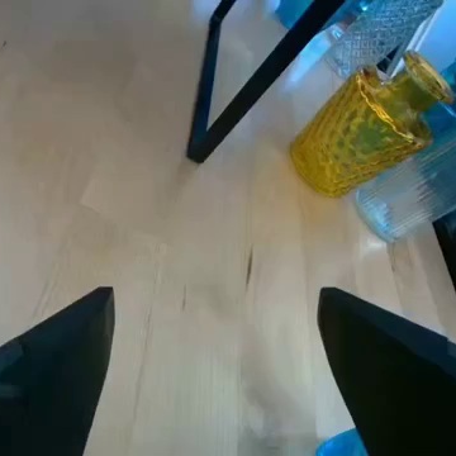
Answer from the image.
[INFO] the amber vase lateral side relative to the gripper: Right.
[INFO] gripper advance to level with the amber vase: 18.2 centimeters.
[INFO] Hand cam up/down from the gripper axis for the amber vase: Up.
